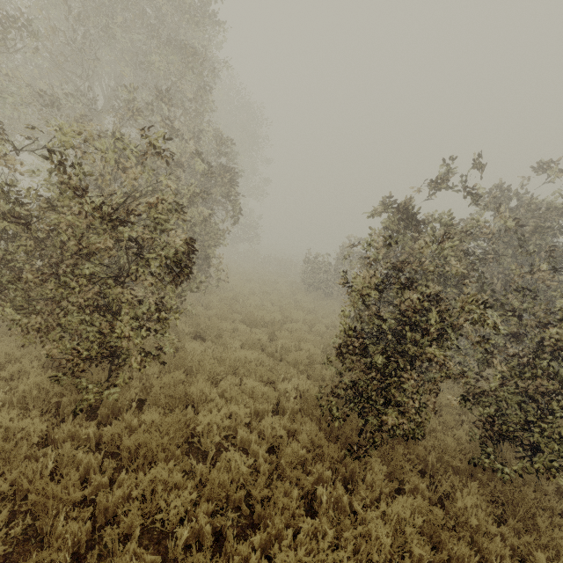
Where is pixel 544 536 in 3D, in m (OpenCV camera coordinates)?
(3.62, 3.50, 3.86)

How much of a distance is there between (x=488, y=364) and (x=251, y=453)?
5185mm

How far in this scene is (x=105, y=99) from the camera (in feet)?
35.1

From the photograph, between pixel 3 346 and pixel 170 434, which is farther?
pixel 3 346

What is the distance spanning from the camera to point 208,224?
9969 mm

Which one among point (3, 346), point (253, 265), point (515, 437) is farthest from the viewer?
point (253, 265)

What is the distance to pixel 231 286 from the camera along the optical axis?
54.1 feet

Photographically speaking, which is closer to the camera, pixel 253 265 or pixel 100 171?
pixel 100 171

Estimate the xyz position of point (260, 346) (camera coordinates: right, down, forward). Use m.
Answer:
(-0.68, 2.13, 9.29)

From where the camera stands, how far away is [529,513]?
425cm

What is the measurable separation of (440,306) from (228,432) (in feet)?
12.6

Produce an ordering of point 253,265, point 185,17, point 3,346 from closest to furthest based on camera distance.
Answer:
point 3,346
point 185,17
point 253,265

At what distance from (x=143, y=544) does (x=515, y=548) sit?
16.2 ft

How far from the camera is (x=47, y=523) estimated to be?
2994 mm

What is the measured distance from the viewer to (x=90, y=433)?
409 centimetres

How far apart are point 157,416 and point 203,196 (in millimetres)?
5279

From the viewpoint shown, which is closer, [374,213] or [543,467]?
[543,467]

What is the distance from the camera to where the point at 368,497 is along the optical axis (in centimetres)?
414

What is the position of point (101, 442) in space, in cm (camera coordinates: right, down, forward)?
(-274, 246, 428)

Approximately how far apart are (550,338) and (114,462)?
6687 millimetres

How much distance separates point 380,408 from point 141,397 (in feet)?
13.5

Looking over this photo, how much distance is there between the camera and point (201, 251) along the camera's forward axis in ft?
33.6

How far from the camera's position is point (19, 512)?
3.17 m
